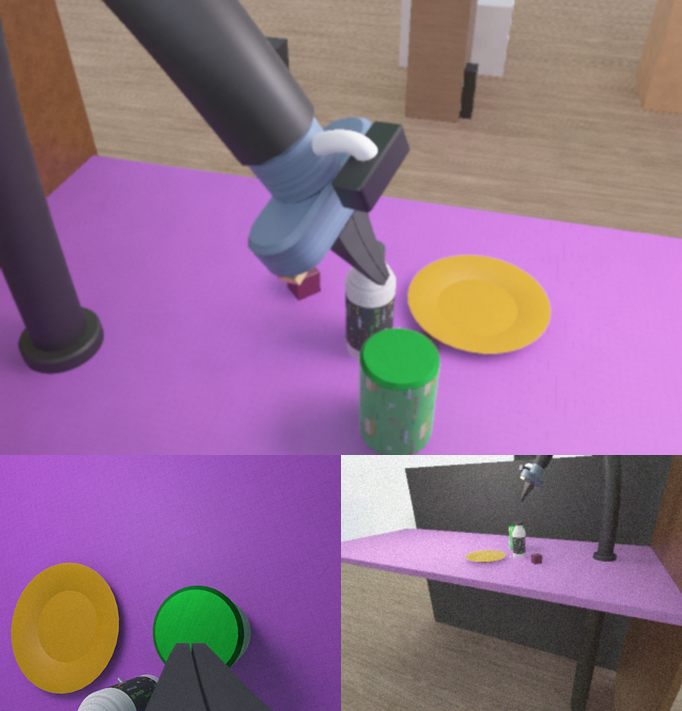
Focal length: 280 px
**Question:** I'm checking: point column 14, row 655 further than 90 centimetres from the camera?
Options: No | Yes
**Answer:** No

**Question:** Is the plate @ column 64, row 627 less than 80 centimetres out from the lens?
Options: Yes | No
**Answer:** Yes

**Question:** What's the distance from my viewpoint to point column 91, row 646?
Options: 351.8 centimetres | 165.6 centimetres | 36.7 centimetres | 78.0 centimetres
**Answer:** 36.7 centimetres

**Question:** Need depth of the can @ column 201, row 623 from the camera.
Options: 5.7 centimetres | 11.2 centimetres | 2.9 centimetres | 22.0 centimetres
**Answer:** 22.0 centimetres

